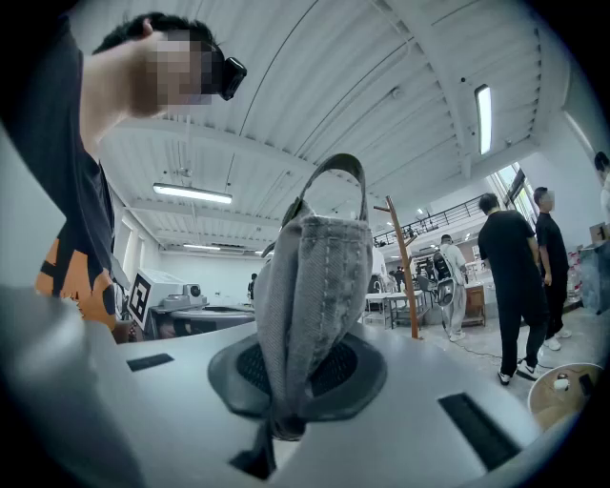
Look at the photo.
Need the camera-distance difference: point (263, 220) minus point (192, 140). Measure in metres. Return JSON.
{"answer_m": 2.35}
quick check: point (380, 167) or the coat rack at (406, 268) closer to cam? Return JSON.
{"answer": "coat rack at (406, 268)"}
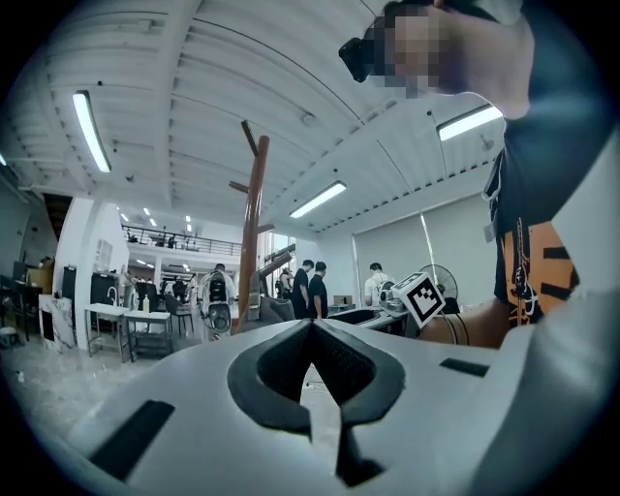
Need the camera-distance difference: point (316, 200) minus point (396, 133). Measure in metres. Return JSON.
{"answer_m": 0.79}
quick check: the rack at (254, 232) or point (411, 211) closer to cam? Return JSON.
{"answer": "rack at (254, 232)"}
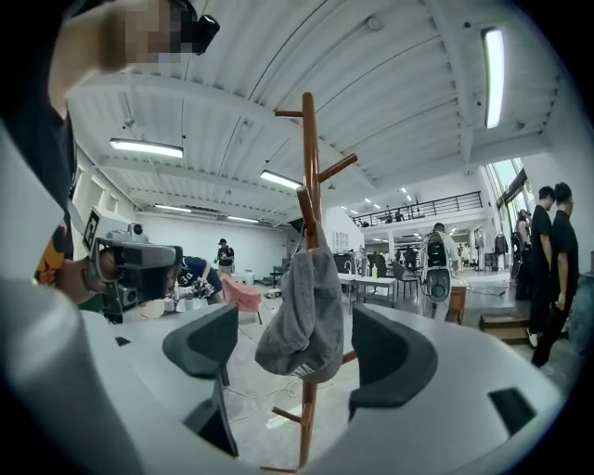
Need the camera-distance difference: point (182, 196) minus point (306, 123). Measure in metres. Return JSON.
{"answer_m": 3.26}
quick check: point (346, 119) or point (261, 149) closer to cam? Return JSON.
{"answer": "point (346, 119)"}
